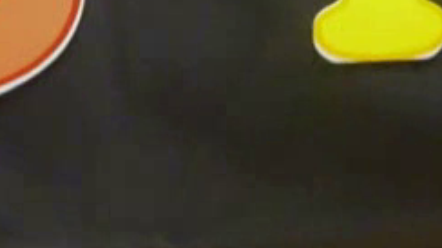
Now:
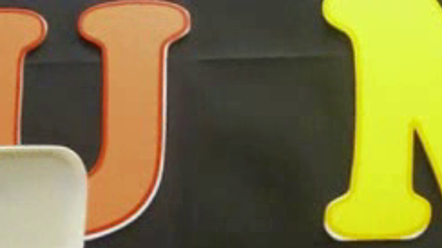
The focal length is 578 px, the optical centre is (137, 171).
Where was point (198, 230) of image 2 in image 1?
[145, 68]
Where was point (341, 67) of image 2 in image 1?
out of view
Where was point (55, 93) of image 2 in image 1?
out of view
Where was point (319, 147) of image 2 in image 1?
out of view
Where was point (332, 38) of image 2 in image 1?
out of view
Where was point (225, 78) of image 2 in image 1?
out of view
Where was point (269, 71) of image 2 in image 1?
out of view
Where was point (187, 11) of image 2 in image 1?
out of view
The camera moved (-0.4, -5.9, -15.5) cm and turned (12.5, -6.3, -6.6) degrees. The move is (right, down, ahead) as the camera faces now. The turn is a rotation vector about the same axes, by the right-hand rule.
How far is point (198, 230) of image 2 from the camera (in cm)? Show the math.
Same point in image 1: (145, 68)
Lens distortion: too large to triangulate
Estimated depth ≈ 58.7 cm
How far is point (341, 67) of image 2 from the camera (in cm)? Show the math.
Same point in image 1: out of view, so can't triangulate
Estimated depth ≈ 55.3 cm
